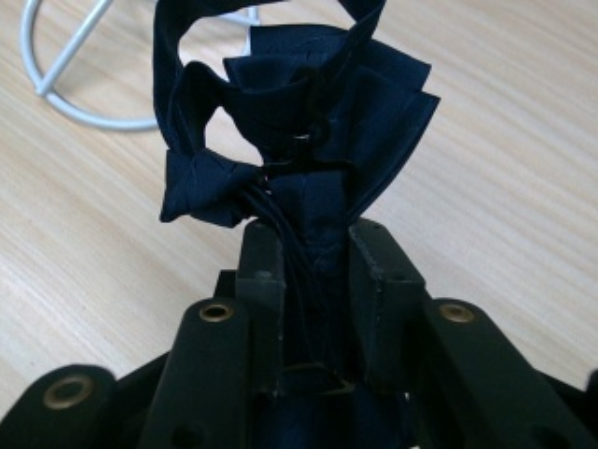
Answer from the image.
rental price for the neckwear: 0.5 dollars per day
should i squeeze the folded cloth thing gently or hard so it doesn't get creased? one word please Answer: gently
Which object lies further away from the lens, the spot at 103,98 or the spot at 402,305? Answer: spot at 103,98
The spot at 23,272 vs the fabric at pixel 320,103, which is nearer the lens? Answer: fabric at pixel 320,103
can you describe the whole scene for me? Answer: a black gripper is holding a piece of dark navy folded fabric, with a looped band and a small metal clasp near the top. it's above a light wood-grain surface. part of a white cable shows in the top left corner.
How far from the camera would you say the spot at 572,118 is, in centimetres? No need to be exact. Digits only. Answer: 23
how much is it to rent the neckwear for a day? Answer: 0.5 dollars
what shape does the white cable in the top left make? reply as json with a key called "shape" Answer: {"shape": "loop"}
